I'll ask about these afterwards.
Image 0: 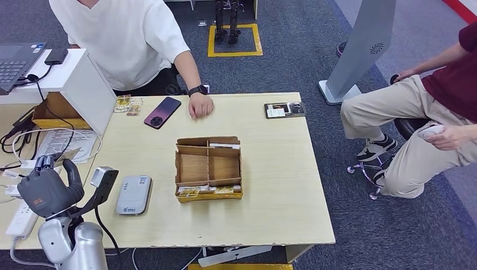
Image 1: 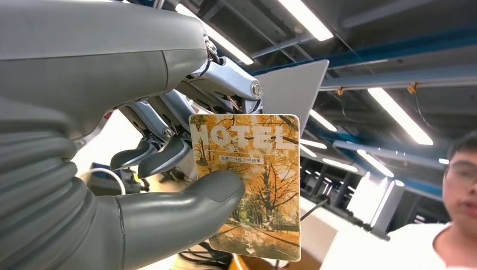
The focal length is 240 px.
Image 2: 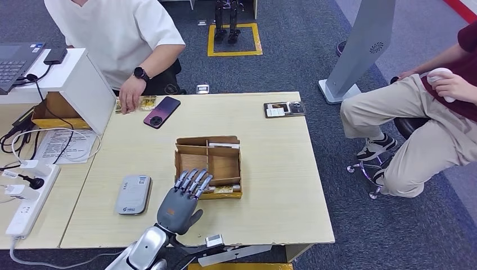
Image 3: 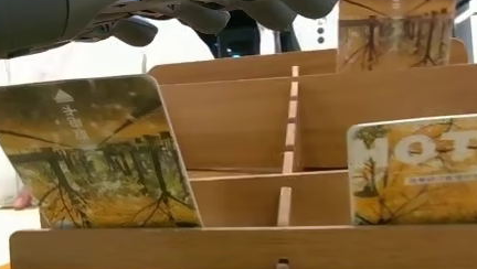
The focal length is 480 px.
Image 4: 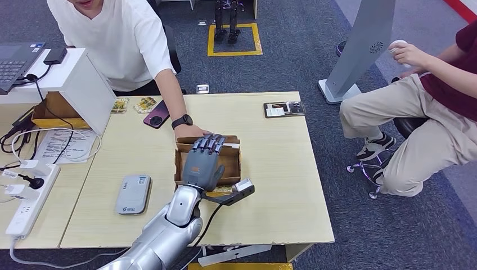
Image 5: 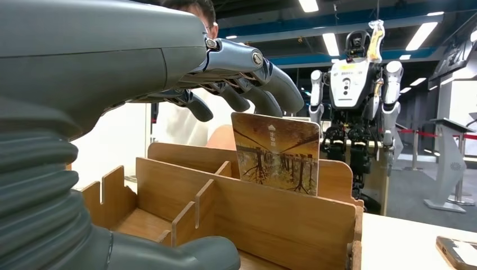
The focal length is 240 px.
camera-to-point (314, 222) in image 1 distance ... 383 millimeters
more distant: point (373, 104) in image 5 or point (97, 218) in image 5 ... point (373, 104) in image 5
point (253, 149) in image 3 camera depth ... 278 millimeters
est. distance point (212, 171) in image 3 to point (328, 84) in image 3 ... 84 millimeters
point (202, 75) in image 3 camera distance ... 303 millimeters
